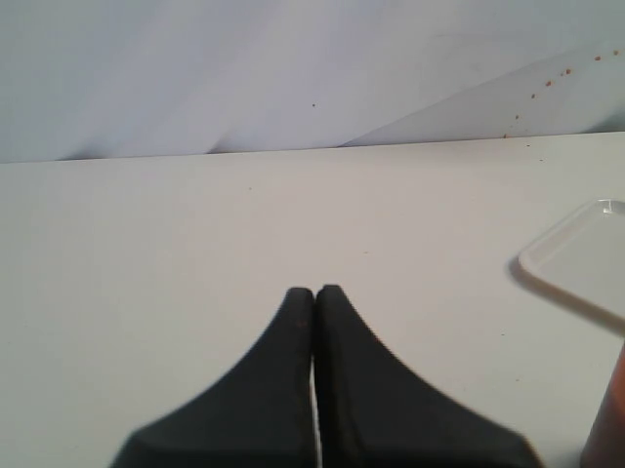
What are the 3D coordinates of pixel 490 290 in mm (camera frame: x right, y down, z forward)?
(156, 68, 419)

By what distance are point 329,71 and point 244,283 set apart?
0.34m

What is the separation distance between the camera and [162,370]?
14.12 inches

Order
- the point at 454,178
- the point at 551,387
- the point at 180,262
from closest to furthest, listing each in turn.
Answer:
1. the point at 551,387
2. the point at 180,262
3. the point at 454,178

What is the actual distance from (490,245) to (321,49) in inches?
13.09

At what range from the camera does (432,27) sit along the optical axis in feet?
2.03

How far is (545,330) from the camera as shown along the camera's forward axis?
1.230ft

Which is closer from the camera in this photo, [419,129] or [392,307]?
[392,307]

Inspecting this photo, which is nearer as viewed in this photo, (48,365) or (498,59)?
(48,365)

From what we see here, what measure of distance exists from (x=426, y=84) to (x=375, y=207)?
0.721ft

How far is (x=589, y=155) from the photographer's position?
0.64m

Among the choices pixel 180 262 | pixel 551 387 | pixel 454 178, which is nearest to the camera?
pixel 551 387

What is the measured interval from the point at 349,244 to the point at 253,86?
0.29 metres

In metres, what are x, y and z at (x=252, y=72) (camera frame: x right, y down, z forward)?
(-0.078, -0.187, 0.644)

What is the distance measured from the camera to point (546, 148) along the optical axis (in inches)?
26.21

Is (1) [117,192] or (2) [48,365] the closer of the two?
(2) [48,365]

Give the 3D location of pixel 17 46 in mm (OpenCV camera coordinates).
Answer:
(-370, -210, 612)

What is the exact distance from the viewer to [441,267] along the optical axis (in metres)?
0.45

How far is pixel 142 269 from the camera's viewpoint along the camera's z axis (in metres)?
0.47

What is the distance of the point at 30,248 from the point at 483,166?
1.784 feet

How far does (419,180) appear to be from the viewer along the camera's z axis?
1.982 feet

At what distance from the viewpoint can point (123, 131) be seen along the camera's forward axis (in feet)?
2.25

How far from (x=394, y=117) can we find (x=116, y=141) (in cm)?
39.9
